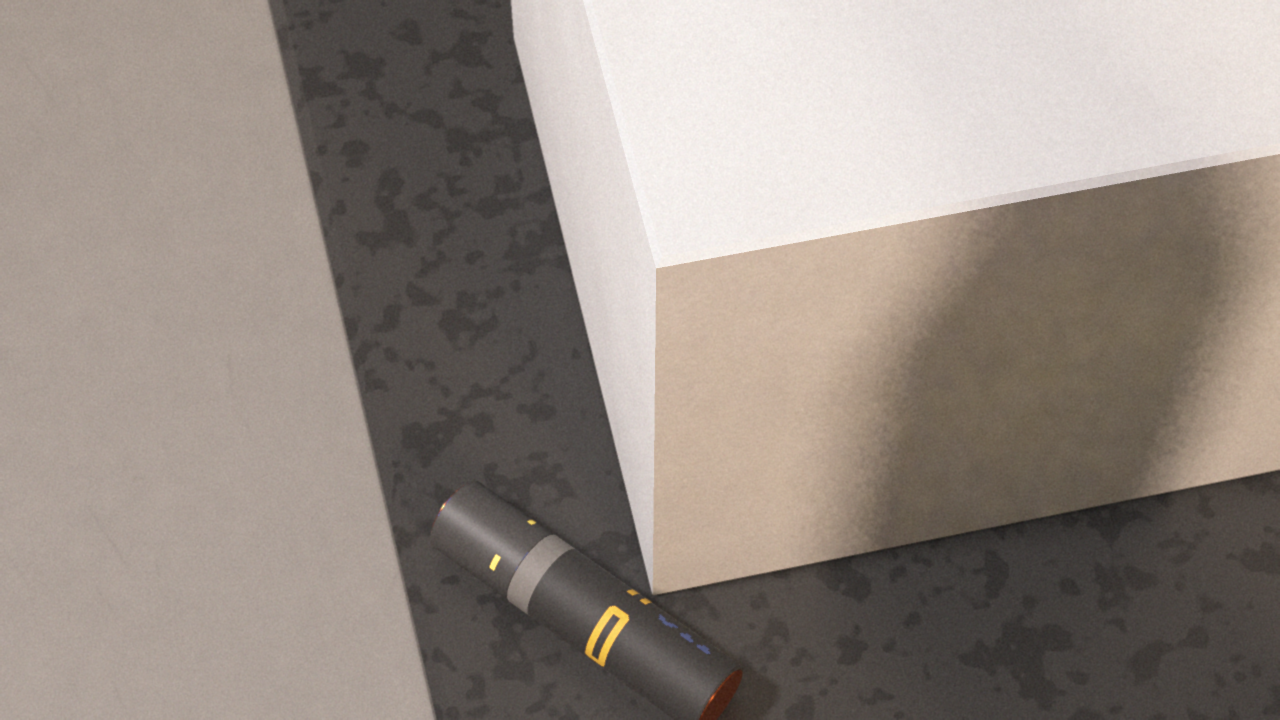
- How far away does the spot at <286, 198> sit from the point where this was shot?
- 118.6 cm.
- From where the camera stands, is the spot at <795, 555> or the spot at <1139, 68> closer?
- The spot at <1139, 68>.
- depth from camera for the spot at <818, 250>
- 23.5 cm.
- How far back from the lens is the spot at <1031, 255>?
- 24.5 cm.
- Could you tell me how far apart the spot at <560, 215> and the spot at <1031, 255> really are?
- 9.7 cm.
